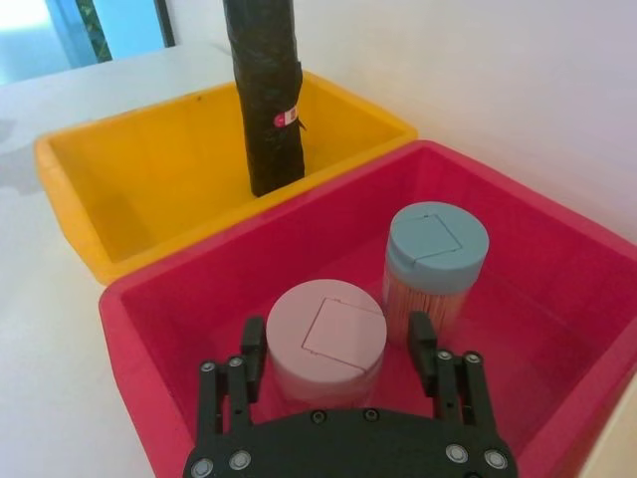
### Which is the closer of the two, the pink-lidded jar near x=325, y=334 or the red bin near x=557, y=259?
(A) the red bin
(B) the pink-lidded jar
B

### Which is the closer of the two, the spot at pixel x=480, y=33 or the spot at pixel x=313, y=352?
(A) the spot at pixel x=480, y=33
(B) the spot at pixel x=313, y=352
B

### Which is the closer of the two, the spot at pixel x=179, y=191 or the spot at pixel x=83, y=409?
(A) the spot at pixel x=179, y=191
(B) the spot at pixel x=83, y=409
B

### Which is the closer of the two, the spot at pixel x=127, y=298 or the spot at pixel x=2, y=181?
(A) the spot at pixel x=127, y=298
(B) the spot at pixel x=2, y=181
A

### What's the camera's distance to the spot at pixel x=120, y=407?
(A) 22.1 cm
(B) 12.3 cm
A

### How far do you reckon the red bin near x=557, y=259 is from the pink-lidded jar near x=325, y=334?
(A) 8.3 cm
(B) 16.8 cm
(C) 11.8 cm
B

